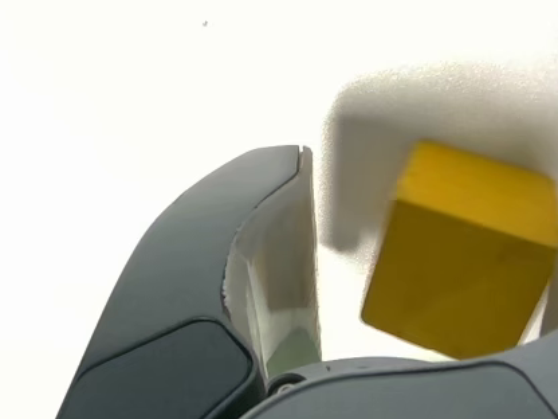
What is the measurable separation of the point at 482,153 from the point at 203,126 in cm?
9.1

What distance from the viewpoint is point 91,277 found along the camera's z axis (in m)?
0.238

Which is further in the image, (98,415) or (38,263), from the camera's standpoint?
(38,263)

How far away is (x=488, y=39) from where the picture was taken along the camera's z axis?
5.24 inches

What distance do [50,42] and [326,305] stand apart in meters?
0.137

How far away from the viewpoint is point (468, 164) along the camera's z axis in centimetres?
13.9

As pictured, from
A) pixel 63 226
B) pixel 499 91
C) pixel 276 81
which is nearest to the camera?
pixel 499 91

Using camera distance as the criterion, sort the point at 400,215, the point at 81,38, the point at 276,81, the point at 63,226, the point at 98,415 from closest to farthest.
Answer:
the point at 98,415
the point at 400,215
the point at 276,81
the point at 81,38
the point at 63,226

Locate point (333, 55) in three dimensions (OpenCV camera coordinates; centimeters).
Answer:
(1.6, -4.5, 15.1)

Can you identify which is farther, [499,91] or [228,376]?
[499,91]

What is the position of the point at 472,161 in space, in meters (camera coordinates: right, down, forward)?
(0.054, -0.013, 0.141)

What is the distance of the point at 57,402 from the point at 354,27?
0.263 meters

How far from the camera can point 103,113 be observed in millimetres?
193

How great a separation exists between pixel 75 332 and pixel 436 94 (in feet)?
0.678

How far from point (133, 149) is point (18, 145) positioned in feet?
0.188

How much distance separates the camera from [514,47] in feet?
0.432

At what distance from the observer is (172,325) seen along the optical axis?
0.248 feet

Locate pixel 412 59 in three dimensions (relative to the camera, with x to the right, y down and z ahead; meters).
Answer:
(0.037, -0.042, 0.143)

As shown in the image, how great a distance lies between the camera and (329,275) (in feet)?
0.613

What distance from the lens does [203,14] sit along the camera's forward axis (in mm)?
161

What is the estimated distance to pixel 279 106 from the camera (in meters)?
0.165

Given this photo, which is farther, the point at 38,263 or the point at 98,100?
the point at 38,263

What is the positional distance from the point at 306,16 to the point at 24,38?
0.356 feet
